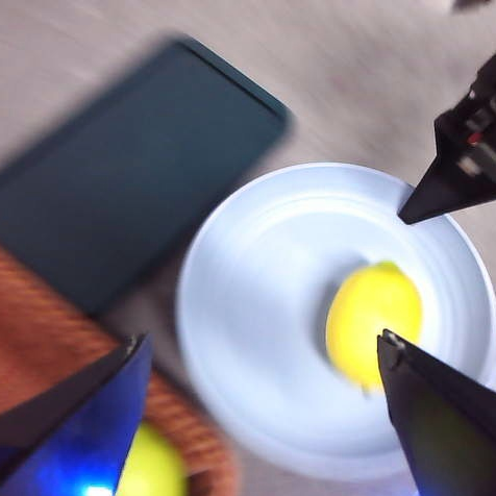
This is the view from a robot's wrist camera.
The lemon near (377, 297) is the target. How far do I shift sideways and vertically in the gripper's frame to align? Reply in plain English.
The sideways and vertical offset from the gripper's axis to the lemon near (377, 297) is 7.0 cm to the right and 6.3 cm down.
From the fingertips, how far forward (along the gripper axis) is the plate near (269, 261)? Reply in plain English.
For the fingertips to be even with the plate, the arm must advance 24.9 cm.
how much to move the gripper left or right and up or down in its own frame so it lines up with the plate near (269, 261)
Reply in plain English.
In the tool frame, pointing the fingers straight at the plate near (269, 261) calls for a shift of 0.2 cm to the right and 7.0 cm down.
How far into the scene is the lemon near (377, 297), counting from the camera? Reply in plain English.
The distance from the camera to the lemon near (377, 297) is 30.1 cm.
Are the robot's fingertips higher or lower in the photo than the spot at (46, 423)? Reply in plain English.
In the photo, the robot's fingertips appear higher than the spot at (46, 423).
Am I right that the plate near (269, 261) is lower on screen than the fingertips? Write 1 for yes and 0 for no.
0.
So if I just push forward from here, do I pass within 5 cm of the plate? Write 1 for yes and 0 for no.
0
